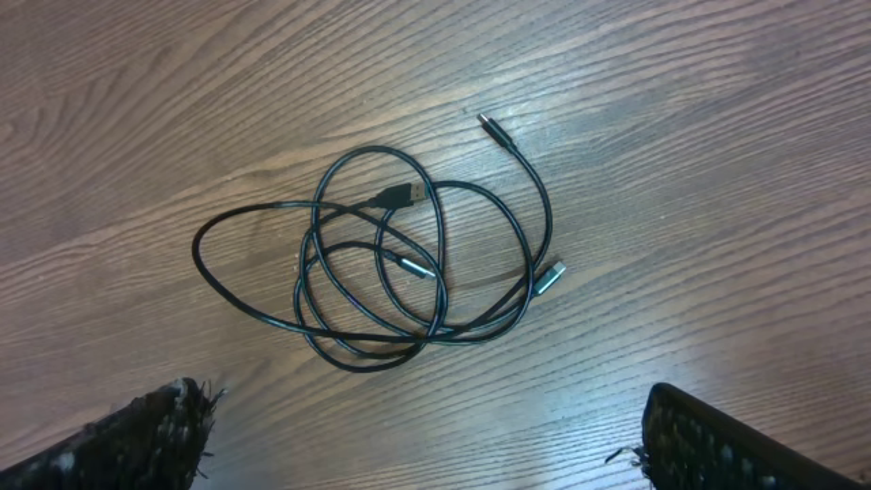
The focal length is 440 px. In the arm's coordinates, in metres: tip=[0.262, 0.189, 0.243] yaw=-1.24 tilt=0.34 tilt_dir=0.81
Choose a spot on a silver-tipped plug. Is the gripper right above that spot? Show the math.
Silver-tipped plug: pixel (547, 276)
Where the gripper would land: (485, 246)
Offset right in the image ≈ 0.047 m
Offset up in the image ≈ -0.020 m
Image right, in the arm's axes = (cos(yaw), sin(yaw)) = (cos(-1.24), sin(-1.24)) = (0.325, -0.946)
Image up, in the arm's axes = (-sin(yaw), cos(yaw)) = (0.946, 0.325)
Move = offset right × image right + offset up × image up = 0.047 × (0.325, -0.946) + (-0.020) × (0.946, 0.325) = (-0.004, -0.051) m
New position = tip + move = (0.262, 0.189) + (-0.004, -0.051) = (0.258, 0.138) m
Length of the move = √((-0.004)² + (-0.051)²) = 0.051 m
Lined up (within 0.02 m)? 0.051 ≥ 0.02, so no
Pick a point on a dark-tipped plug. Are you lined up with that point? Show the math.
Dark-tipped plug: pixel (491, 125)
Where the gripper would land: (485, 246)
Offset right in the image ≈ 0.004 m
Offset up in the image ≈ 0.089 m
Image right, in the arm's axes = (cos(yaw), sin(yaw)) = (cos(-1.24), sin(-1.24)) = (0.325, -0.946)
Image up, in the arm's axes = (-sin(yaw), cos(yaw)) = (0.946, 0.325)
Move = offset right × image right + offset up × image up = 0.004 × (0.325, -0.946) + 0.089 × (0.946, 0.325) = (0.085, 0.025) m
New position = tip + move = (0.262, 0.189) + (0.085, 0.025) = (0.347, 0.214) m
Length of the move = √(0.085² + 0.025²) = 0.089 m
Lined up (within 0.02 m)? 0.089 ≥ 0.02, so no
